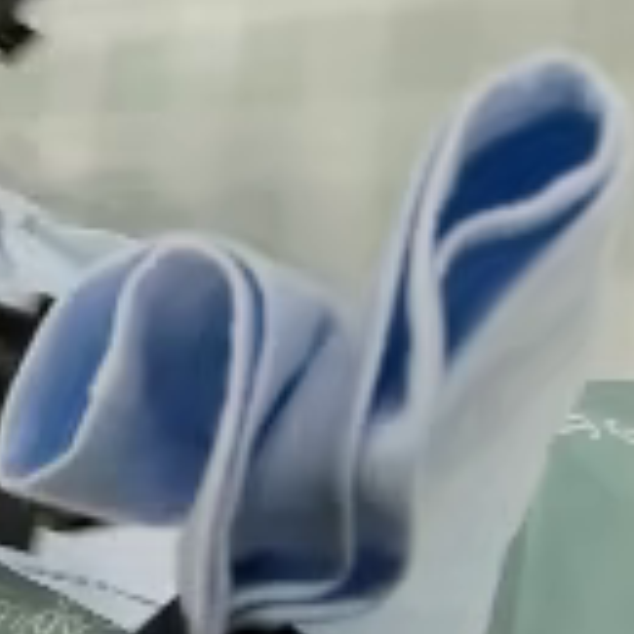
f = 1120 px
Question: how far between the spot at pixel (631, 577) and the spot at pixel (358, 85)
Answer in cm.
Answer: 24.2

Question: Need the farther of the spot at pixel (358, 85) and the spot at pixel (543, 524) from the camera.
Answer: spot at pixel (358, 85)

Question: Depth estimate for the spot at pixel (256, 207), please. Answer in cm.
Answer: 52.9

